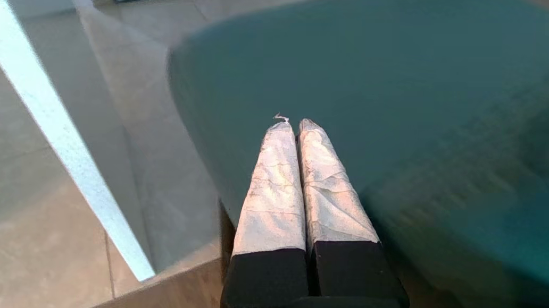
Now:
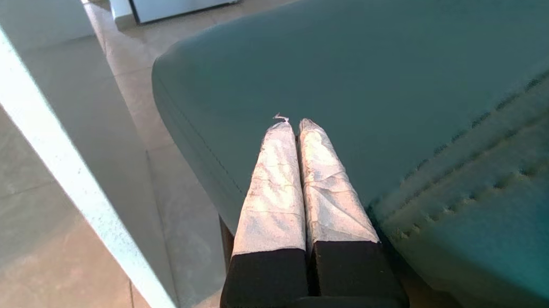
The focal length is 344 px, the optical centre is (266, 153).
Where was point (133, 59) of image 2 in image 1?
[110, 37]
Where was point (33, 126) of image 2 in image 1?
[25, 81]
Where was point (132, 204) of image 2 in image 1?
[111, 167]
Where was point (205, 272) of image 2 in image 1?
[179, 237]
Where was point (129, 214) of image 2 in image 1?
[109, 175]
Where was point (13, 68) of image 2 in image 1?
[10, 25]
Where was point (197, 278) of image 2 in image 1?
[171, 242]
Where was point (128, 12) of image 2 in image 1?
out of view
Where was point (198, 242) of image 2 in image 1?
[173, 210]
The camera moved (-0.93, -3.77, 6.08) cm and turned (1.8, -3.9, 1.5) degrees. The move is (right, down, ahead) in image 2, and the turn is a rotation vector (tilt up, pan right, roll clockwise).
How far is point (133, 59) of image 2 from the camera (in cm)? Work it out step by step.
Same point in image 1: (110, 37)
Lens distortion: small
Corrected for the turn = (110, 37) rotated by (-1.8, 3.9, -1.5) degrees = (136, 56)
Disparity in x = 136 - 133 = 3 px, too small to triangulate
Depth by eye: about 160.8 cm
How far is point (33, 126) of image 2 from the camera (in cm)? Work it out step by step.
Same point in image 1: (25, 81)
Lens distortion: small
Corrected for the turn = (25, 81) rotated by (-1.8, 3.9, -1.5) degrees = (58, 101)
Disparity in x = 58 - 33 = 25 px
Pixels from centre = 58 - 266 = -208 px
Depth = (focal length * move right - pixels from centre * move ahead) / disparity = (344 * (-0.93) - (-208) * 6.08) / 25 = (-319.92 - (-1264.64)) / 25 = 944.72 / 25 = 37.8 cm
